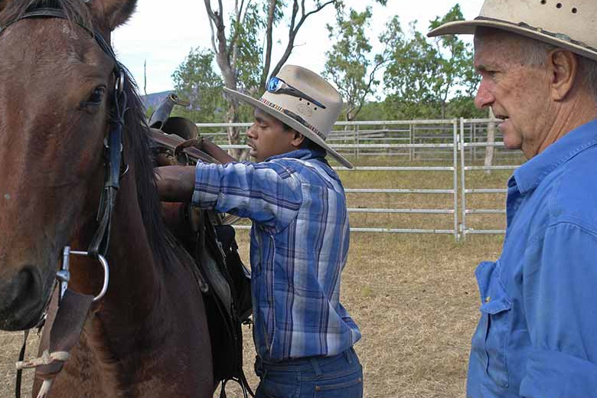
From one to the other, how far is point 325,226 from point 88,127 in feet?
2.97

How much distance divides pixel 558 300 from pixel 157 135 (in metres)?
1.99

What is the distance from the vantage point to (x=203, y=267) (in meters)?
2.35

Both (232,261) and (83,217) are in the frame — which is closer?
(83,217)

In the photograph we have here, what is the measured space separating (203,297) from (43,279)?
118 centimetres

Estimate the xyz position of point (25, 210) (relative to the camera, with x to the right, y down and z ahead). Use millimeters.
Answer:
(-550, 24, 1220)

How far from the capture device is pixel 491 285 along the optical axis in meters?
1.28

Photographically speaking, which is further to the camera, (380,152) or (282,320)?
(380,152)

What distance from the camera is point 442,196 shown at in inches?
549

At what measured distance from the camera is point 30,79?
4.31ft

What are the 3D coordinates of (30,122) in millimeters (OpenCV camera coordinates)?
(-565, -162, 1277)

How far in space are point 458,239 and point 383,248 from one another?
1.23m

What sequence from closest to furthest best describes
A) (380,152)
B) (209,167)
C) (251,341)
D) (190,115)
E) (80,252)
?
(80,252), (209,167), (251,341), (380,152), (190,115)

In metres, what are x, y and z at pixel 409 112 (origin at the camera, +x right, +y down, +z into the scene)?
(5.42, -4.24, 30.39)

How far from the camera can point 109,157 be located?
1504 millimetres

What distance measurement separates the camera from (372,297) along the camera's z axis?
21.8 feet

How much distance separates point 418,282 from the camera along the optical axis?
23.6ft

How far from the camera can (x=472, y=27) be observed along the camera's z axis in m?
1.48

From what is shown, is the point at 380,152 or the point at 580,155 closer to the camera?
the point at 580,155

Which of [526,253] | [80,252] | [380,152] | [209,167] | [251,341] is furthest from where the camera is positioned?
[380,152]

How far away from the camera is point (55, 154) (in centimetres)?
130

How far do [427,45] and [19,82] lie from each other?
111 ft

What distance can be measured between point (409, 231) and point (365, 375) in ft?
15.5
